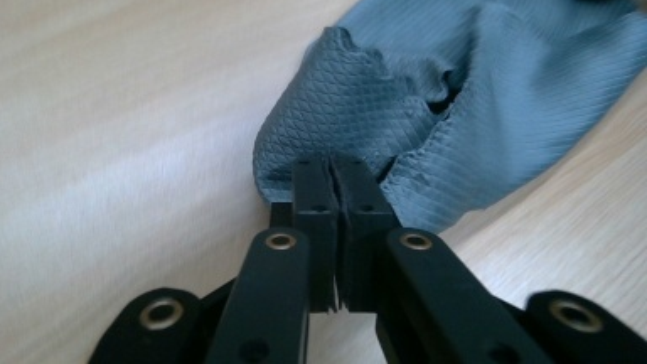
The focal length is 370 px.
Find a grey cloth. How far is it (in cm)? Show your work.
Location: (472, 31)
Opposite edges: (359, 3), (523, 182)
Span in pixels = sqrt((523 - 359)**2 + (182 - 3)**2) = 243 px
True span ~ 10.8 cm
Distance from the camera = focal length * true span / span in pixels = 370 * 10.8 / 243 = 16.4 cm
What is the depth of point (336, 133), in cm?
12.3
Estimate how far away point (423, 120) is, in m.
0.129
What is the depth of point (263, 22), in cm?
16.9
